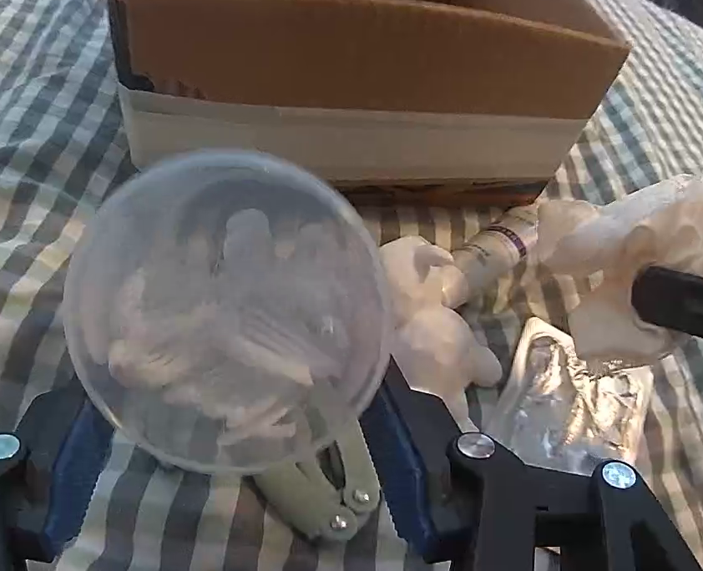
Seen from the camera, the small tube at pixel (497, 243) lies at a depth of 23.9 centimeters.
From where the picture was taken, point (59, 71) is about 22.3 centimeters away.
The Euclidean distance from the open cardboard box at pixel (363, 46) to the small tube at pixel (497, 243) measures 11.6 centimeters.
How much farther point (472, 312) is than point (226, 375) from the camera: 14.3 centimeters.
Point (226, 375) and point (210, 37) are 11.9 centimeters apart.
